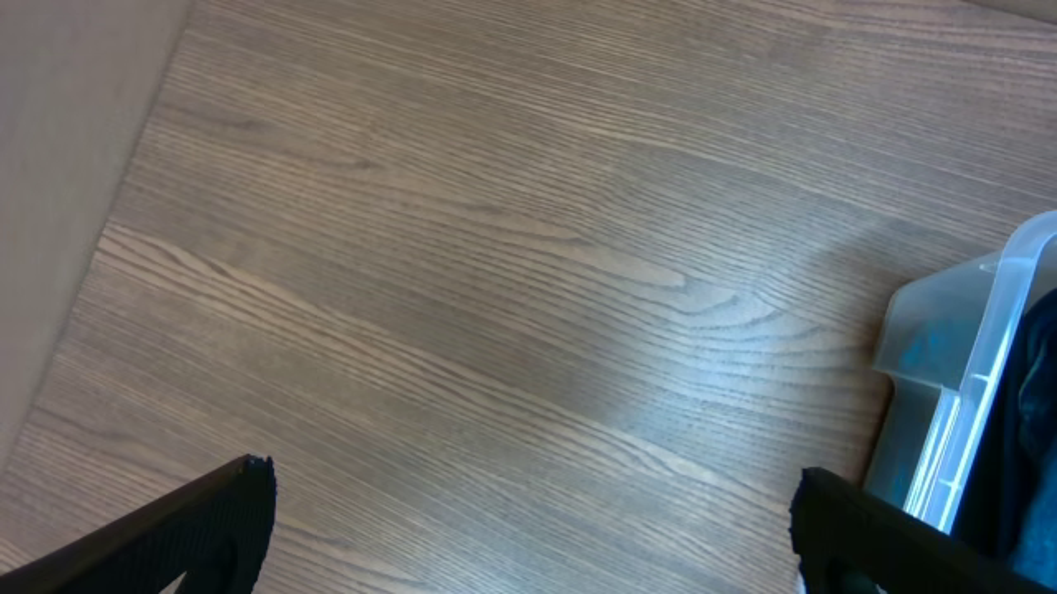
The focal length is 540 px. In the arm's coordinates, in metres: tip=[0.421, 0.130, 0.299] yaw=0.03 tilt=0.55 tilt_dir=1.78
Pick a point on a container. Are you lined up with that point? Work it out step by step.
Container: pixel (952, 319)
Going straight down, the gripper lands at: (575, 380)
Offset right in the image ≈ 0.204 m
Offset up in the image ≈ 0.042 m
Image right, in the arm's axes = (cos(yaw), sin(yaw)) = (cos(0.03), sin(0.03)) = (1.000, 0.030)
Image up, in the arm's axes = (-sin(yaw), cos(yaw)) = (-0.030, 1.000)
Move = offset right · image right + offset up · image up = 0.204 · (1.000, 0.030) + 0.042 · (-0.030, 1.000) = (0.203, 0.048) m
Target = tip + move = (0.421, 0.130) + (0.203, 0.048) = (0.624, 0.178) m
Length of the move = √(0.203² + 0.048²) = 0.209 m
Lined up (within 0.02 m)? 0.209 ≥ 0.02, so no
